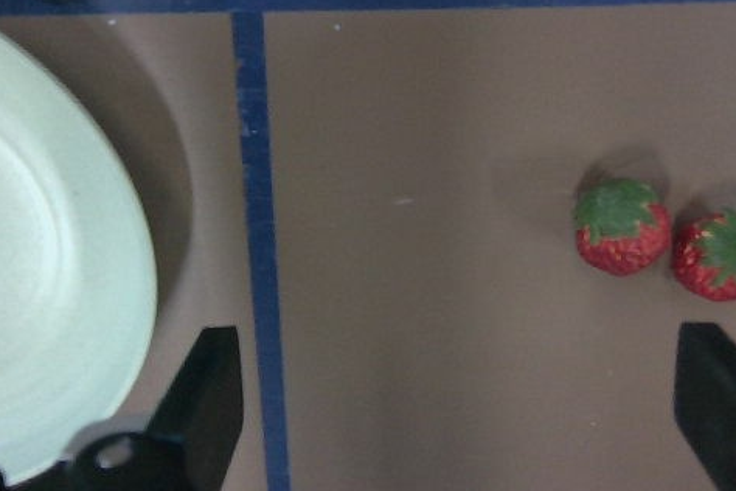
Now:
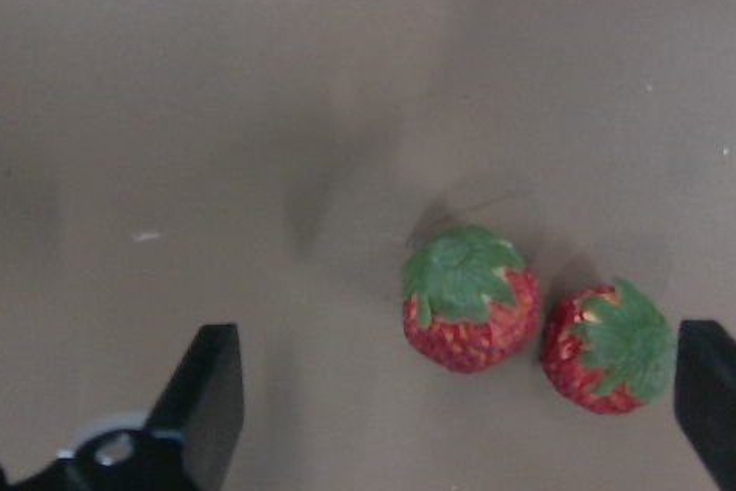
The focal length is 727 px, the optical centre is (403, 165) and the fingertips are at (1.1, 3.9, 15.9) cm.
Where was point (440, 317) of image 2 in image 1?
[606, 237]
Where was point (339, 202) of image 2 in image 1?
[528, 170]
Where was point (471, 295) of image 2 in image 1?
[627, 221]
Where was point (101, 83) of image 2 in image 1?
[378, 105]
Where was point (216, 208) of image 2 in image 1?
[448, 180]
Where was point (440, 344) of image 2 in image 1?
[606, 255]
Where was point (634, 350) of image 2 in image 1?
out of view
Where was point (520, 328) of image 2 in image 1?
[660, 242]
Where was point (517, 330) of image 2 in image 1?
[658, 243]
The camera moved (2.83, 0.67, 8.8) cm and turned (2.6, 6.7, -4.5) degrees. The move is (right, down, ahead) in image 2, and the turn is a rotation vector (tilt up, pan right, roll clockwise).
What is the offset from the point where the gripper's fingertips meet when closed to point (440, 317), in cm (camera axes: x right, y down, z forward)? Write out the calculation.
Match in image 1: (606, 237)
Lens distortion: small
Without the rotation = (606, 237) rotated by (-2.6, -6.7, 4.5) degrees = (510, 280)
Parallax in x = 510 - 440 = 70 px
Pixels from centre = 510 - 403 = 107 px
Depth = (focal length * move right - pixels from centre * move ahead) / parallax = (727 * 2.83 - 107 * 8.8) / 70 = (2057.41 - 941.6) / 70 = 1115.81 / 70 = 15.9 cm
Right of the camera = (x - centre x) * depth / focal length = (440 - 403) * 15.9 / 727 = 0.8 cm
Down from the camera = (y - centre y) * depth / focal length = (317 - 165) * 15.9 / 727 = 3.3 cm
From the fingertips = (right, down, depth) - fingertips = (0.8, 3.3, 15.9) - (1.1, 3.9, 15.9) = (-0.3, -0.6, 0.0) cm
Would closing now pinch that exact spot? yes
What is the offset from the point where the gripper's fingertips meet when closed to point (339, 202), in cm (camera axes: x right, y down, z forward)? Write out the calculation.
Match in image 1: (528, 170)
Lens distortion: small
Without the rotation = (528, 170) rotated by (-2.6, -6.7, 4.5) degrees = (440, 209)
Parallax in x = 440 - 339 = 101 px
Pixels from centre = 440 - 403 = 37 px
Depth = (focal length * move right - pixels from centre * move ahead) / parallax = (727 * 2.83 - 37 * 8.8) / 101 = (2057.41 - 325.6) / 101 = 1731.81 / 101 = 17.1 cm
Right of the camera = (x - centre x) * depth / focal length = (339 - 403) * 17.1 / 727 = -1.5 cm
Down from the camera = (y - centre y) * depth / focal length = (202 - 165) * 17.1 / 727 = 0.9 cm
From the fingertips = (right, down, depth) - fingertips = (-1.5, 0.9, 17.1) - (1.1, 3.9, 15.9) = (-2.6, -3.0, 1.2) cm
Would closing now pinch that exact spot? no
